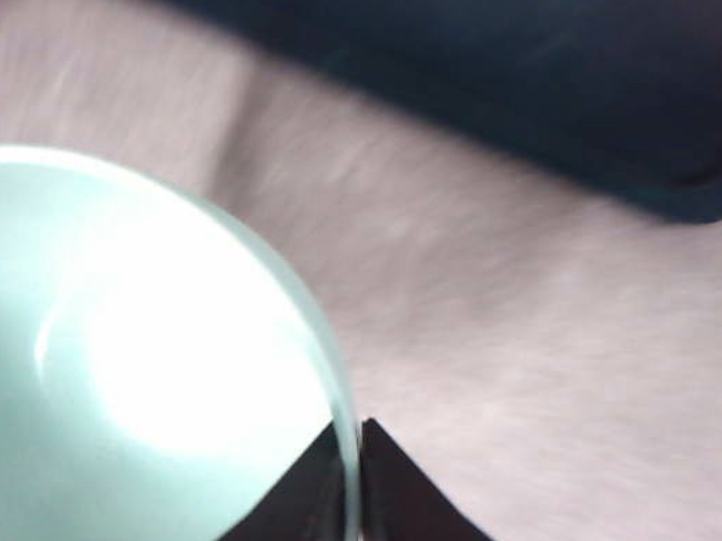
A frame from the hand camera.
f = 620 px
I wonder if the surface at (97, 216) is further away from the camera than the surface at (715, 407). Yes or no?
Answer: No
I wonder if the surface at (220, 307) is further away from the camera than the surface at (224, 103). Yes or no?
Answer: No
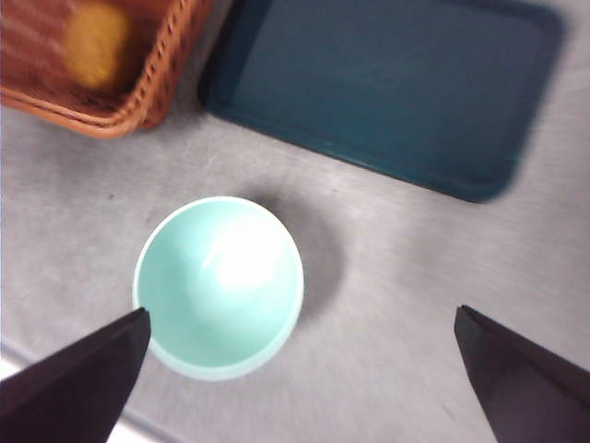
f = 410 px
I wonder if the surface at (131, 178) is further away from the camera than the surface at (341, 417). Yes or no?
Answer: Yes
